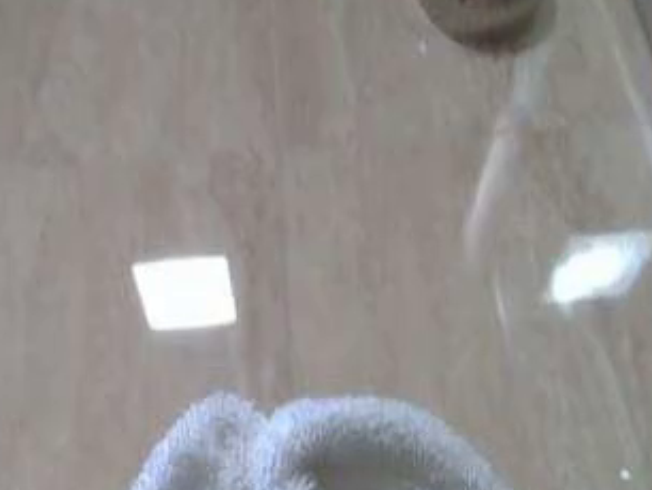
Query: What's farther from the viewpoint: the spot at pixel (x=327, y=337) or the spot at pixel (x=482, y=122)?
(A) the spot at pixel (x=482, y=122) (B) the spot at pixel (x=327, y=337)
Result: (A)
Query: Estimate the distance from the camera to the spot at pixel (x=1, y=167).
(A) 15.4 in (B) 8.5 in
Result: (A)
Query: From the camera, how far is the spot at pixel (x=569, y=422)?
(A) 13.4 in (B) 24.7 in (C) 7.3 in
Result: (A)
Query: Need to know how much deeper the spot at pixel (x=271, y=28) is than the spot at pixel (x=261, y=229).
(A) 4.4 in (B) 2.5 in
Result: (B)
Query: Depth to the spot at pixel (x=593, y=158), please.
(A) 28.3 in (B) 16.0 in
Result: (B)
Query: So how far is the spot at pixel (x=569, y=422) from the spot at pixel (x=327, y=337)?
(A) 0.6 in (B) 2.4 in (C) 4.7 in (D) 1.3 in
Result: (C)
